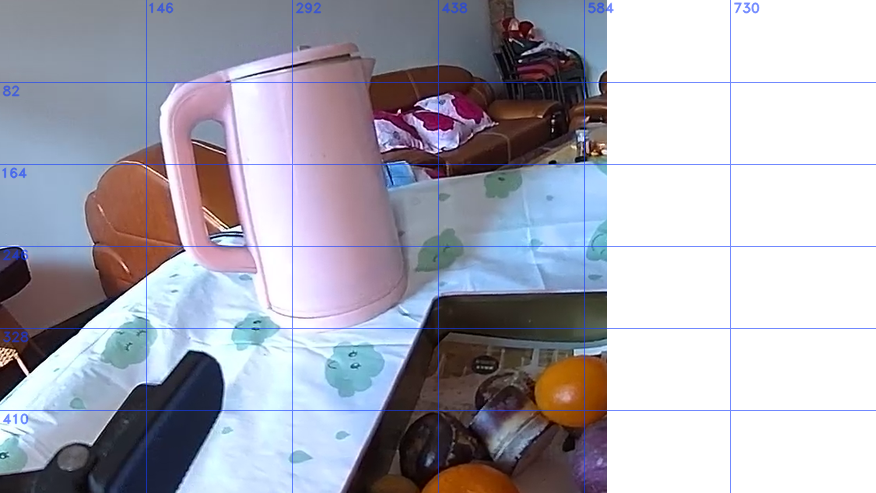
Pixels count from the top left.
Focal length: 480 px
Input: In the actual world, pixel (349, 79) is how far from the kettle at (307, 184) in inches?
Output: 3.5 inches
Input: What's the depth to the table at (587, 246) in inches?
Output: 16.0 inches
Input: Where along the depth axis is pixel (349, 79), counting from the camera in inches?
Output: 14.1 inches
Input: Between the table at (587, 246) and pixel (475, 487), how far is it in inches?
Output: 13.1 inches
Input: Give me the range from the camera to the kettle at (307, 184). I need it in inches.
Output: 14.7 inches
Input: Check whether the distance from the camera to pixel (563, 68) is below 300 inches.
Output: yes
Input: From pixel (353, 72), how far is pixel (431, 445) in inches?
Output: 11.0 inches
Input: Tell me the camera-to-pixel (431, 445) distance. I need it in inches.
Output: 8.4 inches
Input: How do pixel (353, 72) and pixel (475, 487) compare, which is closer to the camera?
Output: pixel (475, 487)
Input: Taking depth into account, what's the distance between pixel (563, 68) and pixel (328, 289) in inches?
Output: 159.5 inches
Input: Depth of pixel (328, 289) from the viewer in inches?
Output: 15.5 inches
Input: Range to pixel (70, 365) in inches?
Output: 14.4 inches
